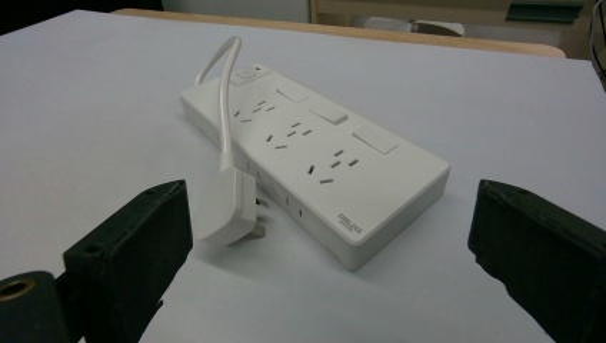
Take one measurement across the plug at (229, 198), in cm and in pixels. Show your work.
Real size ≈ 4.1 cm
Endpoints: (229, 167), (229, 243)
Size in the image = 243 − 167 = 76 px
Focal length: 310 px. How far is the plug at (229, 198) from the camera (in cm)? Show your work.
Distance = focal length × real size ÷ size in the image = 310 × 4.1 ÷ 76 = 16.7 cm
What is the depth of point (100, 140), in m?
0.269
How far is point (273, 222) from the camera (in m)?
0.194
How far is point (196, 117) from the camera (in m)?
0.261
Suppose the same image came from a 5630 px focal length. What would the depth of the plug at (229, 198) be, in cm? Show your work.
Distance = focal length × real size ÷ size in the image = 5630 × 4.1 ÷ 76 = 303.7 cm
